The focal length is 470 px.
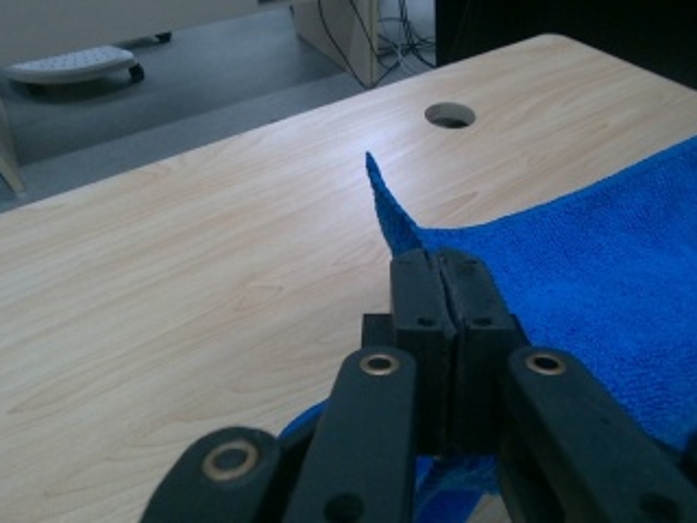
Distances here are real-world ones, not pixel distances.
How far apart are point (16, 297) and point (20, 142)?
57.99 inches

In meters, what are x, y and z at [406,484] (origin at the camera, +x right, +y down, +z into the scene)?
(0.006, 0.025, 0.052)

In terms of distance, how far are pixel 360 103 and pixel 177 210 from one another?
211mm

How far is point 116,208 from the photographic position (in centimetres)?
37.4

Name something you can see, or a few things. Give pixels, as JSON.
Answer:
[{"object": "blue towel", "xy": [687, 286]}]

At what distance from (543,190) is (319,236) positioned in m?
0.18

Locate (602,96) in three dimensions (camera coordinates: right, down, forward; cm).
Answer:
(26.3, -17.1, 47.0)

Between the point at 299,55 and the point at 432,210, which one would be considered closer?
the point at 432,210

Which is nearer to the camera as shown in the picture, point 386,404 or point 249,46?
point 386,404

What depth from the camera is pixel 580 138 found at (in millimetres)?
417

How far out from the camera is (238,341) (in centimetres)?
28.5

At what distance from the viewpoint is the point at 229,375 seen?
0.27 metres

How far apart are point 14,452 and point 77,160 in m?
1.39

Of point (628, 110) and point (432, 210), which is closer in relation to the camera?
point (432, 210)

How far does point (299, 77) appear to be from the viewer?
5.753ft

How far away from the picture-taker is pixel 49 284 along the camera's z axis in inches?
12.73

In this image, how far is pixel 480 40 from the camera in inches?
58.27

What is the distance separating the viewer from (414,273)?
0.11 metres
